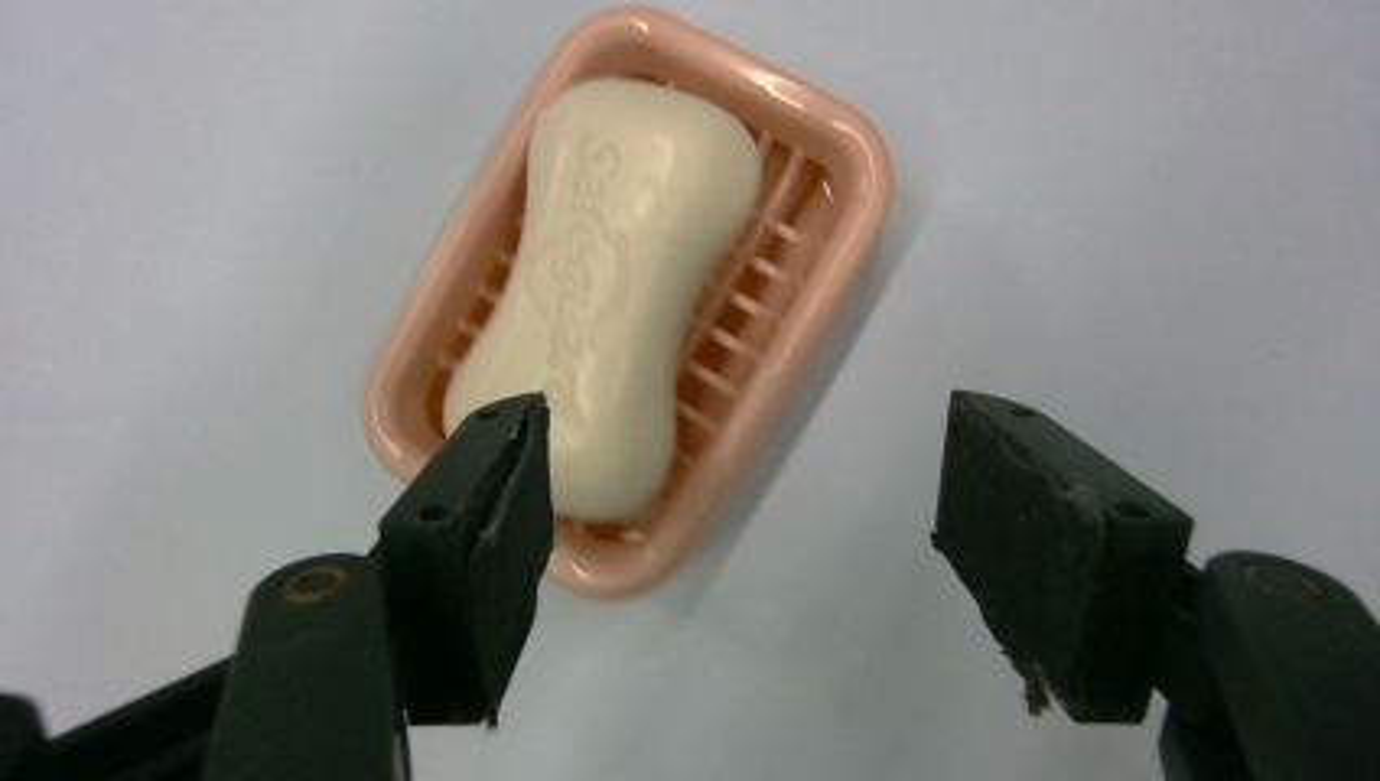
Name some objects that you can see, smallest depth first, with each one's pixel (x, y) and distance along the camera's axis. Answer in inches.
1. cream soap bar: [636, 190]; 5.7 in
2. pink plastic soap dish: [766, 307]; 6.6 in

